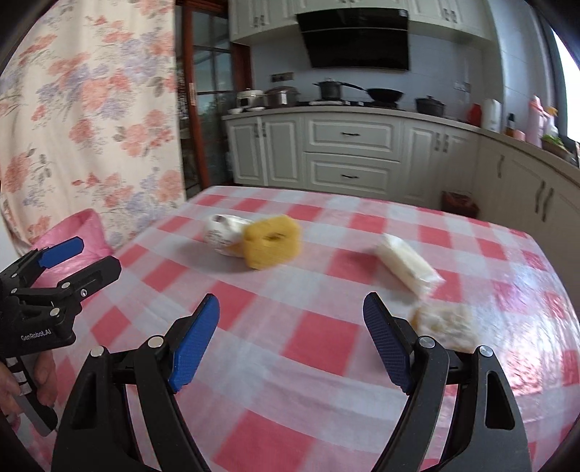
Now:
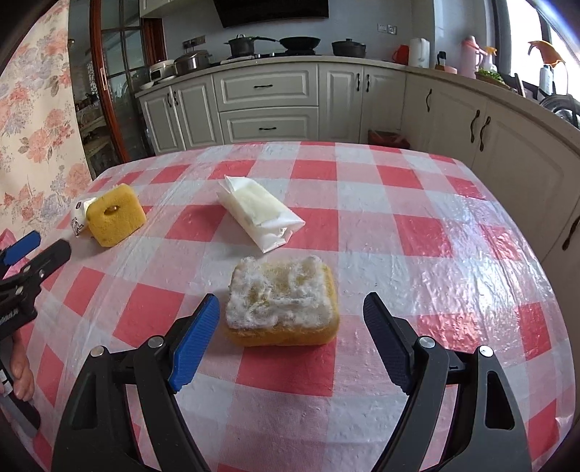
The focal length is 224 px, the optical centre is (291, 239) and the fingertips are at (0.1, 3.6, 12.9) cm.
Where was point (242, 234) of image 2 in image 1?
[398, 283]
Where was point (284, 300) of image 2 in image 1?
[453, 331]
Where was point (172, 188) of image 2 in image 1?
[313, 227]
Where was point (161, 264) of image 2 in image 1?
[329, 297]
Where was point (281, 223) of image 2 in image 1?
[435, 279]
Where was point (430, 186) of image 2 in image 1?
[511, 258]
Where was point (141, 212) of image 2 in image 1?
[299, 246]
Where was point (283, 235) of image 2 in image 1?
[431, 288]
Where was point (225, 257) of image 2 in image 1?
[390, 299]
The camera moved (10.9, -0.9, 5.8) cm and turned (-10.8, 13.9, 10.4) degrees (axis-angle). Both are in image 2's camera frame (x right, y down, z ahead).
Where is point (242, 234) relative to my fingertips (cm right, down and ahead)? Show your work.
In image 1: (398, 283)
Lens distortion: too large to triangulate
Depth by eye ≈ 20.1 cm
Right of the camera = (x - centre x) · depth / focal length = (242 - 291) · 20.1 / 224 = -4.4 cm
Down from the camera = (y - centre y) · depth / focal length = (234 - 239) · 20.1 / 224 = -0.4 cm
From the fingertips = (right, down, depth) - fingertips = (-4.4, -0.4, 20.1) - (0.1, 3.6, 12.9) = (-4.5, -4.0, 7.2) cm
Is that point where the fingertips would close? no
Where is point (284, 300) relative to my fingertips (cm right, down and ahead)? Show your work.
In image 1: (453, 331)
Lens distortion: too large to triangulate
Depth by eye ≈ 11.8 cm
Right of the camera = (x - centre x) · depth / focal length = (284 - 291) · 11.8 / 224 = -0.4 cm
Down from the camera = (y - centre y) · depth / focal length = (300 - 239) · 11.8 / 224 = 3.2 cm
From the fingertips = (right, down, depth) - fingertips = (-0.4, 3.2, 11.8) - (0.1, 3.6, 12.9) = (-0.5, -0.4, -1.1) cm
Is that point where the fingertips would close? yes
